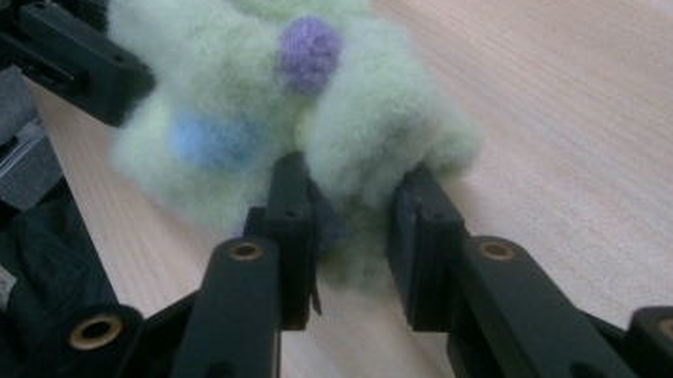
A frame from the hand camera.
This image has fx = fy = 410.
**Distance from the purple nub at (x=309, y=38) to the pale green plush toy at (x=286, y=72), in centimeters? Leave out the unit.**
0.9

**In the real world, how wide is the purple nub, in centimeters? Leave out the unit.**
1.2

